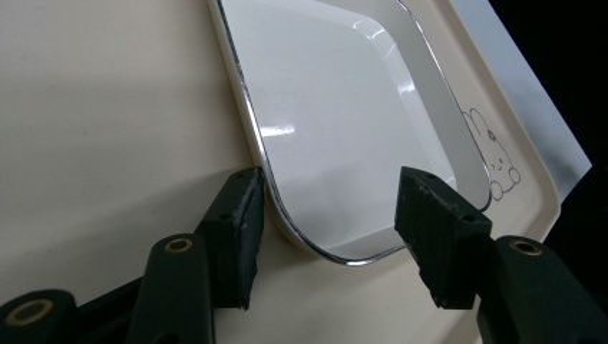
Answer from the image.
<question>Depth to the dish at (337, 129), please. Roughly is fine.</question>
<answer>161 mm.</answer>
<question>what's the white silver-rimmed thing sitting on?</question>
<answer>A larger beige tray</answer>
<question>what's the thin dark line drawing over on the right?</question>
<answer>It's a cartoon animal with a round face.</answer>
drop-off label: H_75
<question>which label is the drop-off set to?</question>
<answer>H_75</answer>
<question>Judging from the image, how far is the dish at (337, 129) from the spot at (429, 131)? Roughly is fine.</question>
<answer>82 mm.</answer>
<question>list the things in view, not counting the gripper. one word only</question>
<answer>Trays</answer>
